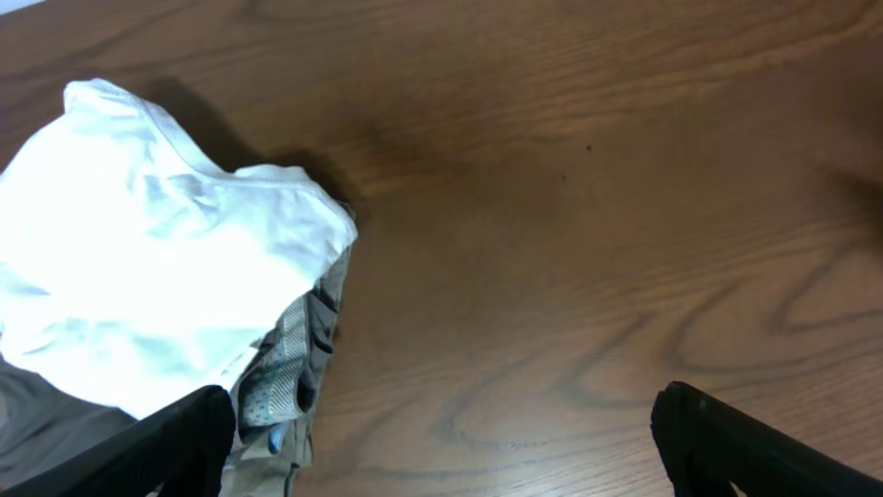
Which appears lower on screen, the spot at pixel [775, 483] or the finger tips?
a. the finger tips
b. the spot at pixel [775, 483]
b. the spot at pixel [775, 483]
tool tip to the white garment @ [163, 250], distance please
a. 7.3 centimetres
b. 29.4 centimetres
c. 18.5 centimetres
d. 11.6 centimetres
b. 29.4 centimetres
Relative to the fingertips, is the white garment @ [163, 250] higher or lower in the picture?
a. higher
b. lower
a. higher
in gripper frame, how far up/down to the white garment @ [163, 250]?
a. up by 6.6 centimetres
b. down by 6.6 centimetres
b. down by 6.6 centimetres
